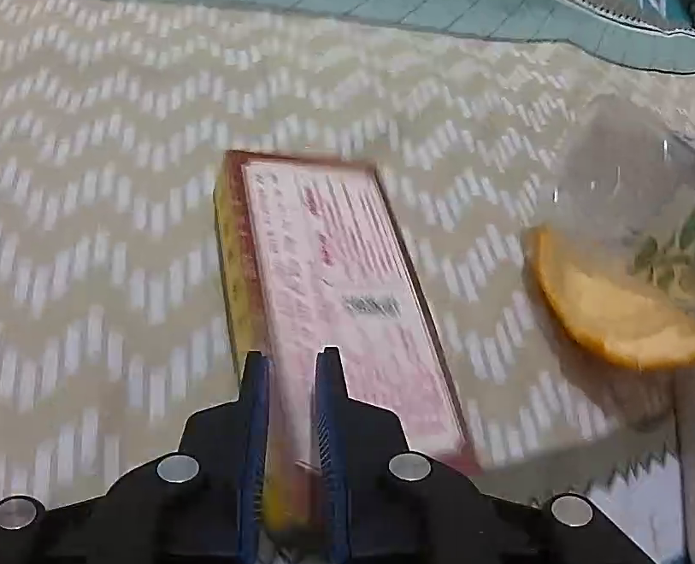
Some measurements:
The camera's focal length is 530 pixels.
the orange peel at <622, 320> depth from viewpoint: 7.2 in
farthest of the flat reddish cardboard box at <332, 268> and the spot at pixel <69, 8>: The spot at pixel <69, 8>
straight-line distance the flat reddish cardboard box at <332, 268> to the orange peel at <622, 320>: 4.5 in
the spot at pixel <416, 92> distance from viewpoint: 10.8 in
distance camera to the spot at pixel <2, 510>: 2.5 in
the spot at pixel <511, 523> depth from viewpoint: 2.9 in
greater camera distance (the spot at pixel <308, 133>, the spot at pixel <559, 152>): The spot at pixel <559, 152>
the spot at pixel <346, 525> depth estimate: 2.9 in
